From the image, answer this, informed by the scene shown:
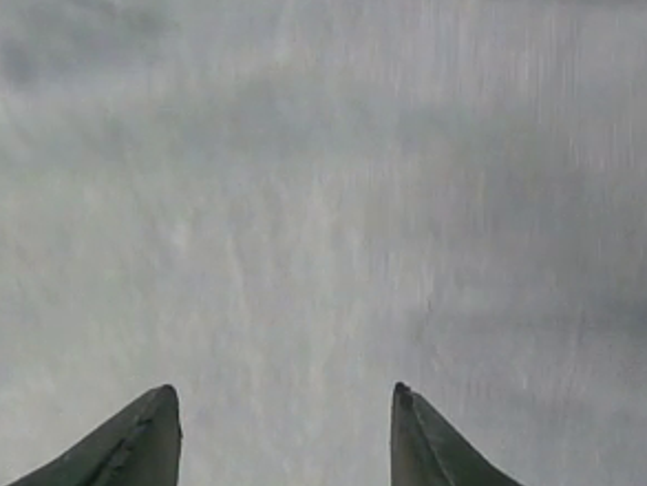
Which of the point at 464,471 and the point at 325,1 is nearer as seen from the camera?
the point at 464,471

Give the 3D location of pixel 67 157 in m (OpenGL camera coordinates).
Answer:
(-0.068, 0.022, -0.230)

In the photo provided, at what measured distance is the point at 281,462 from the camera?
225 millimetres

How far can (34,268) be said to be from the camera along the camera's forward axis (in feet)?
0.788

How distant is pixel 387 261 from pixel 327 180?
0.024m

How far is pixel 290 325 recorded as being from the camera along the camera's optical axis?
0.704 feet

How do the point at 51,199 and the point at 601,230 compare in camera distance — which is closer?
the point at 601,230

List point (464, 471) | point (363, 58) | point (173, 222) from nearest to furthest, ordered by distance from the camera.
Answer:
point (464, 471), point (363, 58), point (173, 222)

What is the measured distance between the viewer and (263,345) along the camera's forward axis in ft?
0.715

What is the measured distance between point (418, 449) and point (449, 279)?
3.56 inches

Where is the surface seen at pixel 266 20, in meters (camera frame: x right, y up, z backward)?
(-0.013, 0.050, -0.201)

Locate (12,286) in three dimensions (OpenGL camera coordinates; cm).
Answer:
(-8.7, -1.2, -24.2)

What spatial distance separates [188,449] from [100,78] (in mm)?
100

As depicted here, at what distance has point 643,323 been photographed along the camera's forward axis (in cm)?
18.2

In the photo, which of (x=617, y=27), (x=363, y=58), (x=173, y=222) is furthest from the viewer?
(x=173, y=222)

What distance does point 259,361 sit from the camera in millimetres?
219

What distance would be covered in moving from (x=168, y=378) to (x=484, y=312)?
87 millimetres

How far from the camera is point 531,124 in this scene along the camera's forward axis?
0.185 meters

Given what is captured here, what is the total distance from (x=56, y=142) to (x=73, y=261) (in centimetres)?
3.2

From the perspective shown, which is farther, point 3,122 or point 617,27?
point 3,122

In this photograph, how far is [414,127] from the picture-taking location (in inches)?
7.64

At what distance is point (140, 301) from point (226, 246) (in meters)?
0.031

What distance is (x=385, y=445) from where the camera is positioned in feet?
0.699
